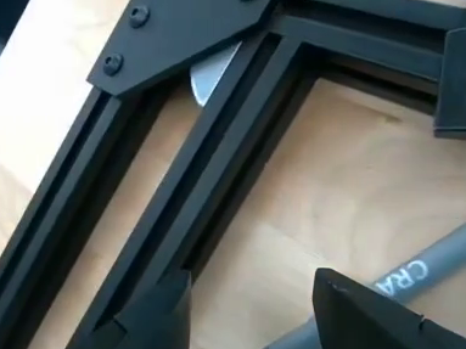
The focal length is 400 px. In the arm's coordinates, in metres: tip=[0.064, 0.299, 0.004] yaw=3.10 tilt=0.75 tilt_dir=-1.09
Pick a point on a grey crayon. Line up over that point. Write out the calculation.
Grey crayon: pixel (420, 275)
Going straight down, the gripper lands at: (270, 295)
Error right in the picture ≈ 0.043 m
Error up in the picture ≈ 0.003 m
Picture right, in the arm's axes = (cos(yaw), sin(yaw)) = (cos(3.10), sin(3.10)) = (-0.999, 0.042)
Picture up, in the arm's axes = (-sin(yaw), cos(yaw)) = (-0.042, -0.999)
Move = error right * picture right + error up * picture up = 0.043 * (-0.999, 0.042) + 0.003 * (-0.042, -0.999) = (-0.043, -0.001) m
New position = tip + move = (0.064, 0.299) + (-0.043, -0.001) = (0.021, 0.298) m
Length of the move = sqrt((-0.043)^2 + (-0.001)^2) = 0.043 m
Lined up before the move (within 0.02 m)? 0.043 >= 0.02, so no
